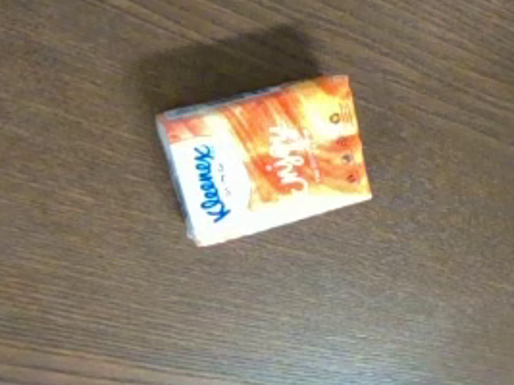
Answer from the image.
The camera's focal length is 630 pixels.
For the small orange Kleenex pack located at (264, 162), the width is two inches.
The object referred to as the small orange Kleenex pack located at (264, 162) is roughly three inches long.
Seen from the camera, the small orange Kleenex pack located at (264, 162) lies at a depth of nine inches.
